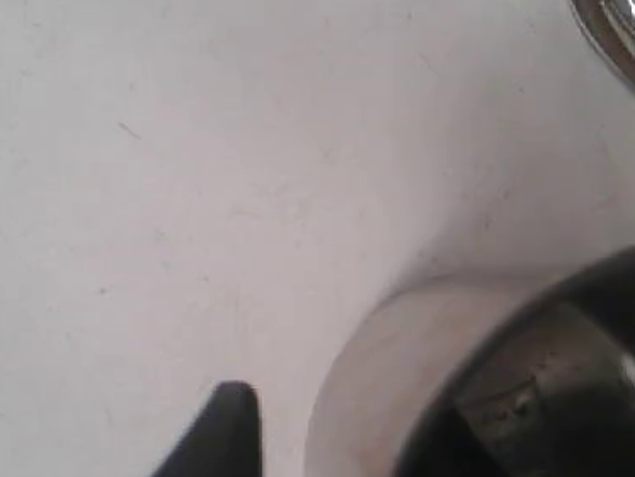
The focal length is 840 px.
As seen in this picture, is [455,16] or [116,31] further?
[455,16]

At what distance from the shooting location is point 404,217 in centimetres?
16.8

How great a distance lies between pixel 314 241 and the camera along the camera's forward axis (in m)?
0.162

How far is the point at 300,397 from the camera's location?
16.1 cm

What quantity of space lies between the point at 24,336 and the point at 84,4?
0.060m

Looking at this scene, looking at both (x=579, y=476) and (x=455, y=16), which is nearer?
(x=579, y=476)

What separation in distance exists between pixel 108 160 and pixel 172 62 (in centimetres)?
2.2

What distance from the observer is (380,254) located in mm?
166

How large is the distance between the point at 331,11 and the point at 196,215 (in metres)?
0.048

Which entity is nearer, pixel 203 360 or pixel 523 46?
pixel 203 360

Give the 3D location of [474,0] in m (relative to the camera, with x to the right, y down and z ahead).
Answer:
(0.033, -0.049, 0.174)

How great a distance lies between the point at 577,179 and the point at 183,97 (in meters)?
0.086

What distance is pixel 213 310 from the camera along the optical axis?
156 millimetres

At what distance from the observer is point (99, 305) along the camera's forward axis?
15.0 cm

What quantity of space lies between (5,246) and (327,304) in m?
0.060

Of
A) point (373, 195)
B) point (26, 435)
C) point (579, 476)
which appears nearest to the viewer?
point (579, 476)

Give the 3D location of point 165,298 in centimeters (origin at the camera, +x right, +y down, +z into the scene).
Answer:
(-2.8, 1.1, 15.3)

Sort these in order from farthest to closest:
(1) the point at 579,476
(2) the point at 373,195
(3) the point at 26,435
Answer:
(2) the point at 373,195 → (3) the point at 26,435 → (1) the point at 579,476

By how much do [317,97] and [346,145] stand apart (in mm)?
11

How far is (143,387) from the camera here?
152 mm

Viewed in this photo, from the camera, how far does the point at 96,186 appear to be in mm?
150

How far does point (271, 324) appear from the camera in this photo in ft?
0.524

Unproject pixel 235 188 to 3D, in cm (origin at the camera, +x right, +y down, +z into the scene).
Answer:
(-1.5, -1.0, 15.8)
